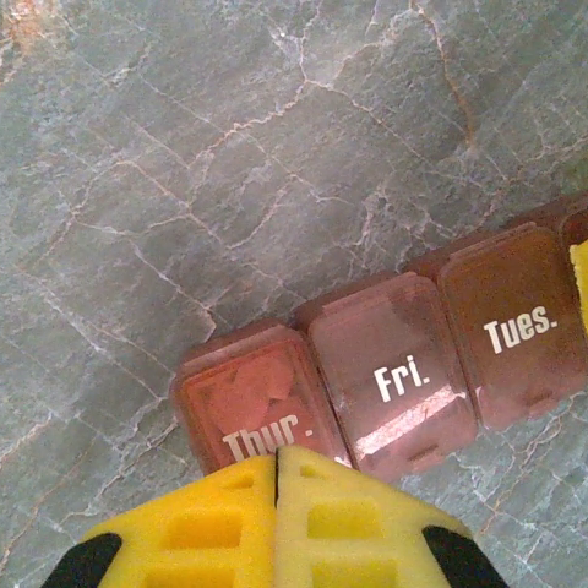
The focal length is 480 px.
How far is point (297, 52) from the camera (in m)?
0.108
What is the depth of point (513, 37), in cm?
11.7
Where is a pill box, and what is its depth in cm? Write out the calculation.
Pixel: (249, 397)
Edges: (189, 435), (322, 386)
Apparent size = √((322 - 189)² + (435 - 386)²) = 142 px
Real size ≈ 2.8 cm
Depth = focal length × real size / apparent size = 480 × 2.8 / 142 = 9.5 cm
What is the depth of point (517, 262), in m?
0.099
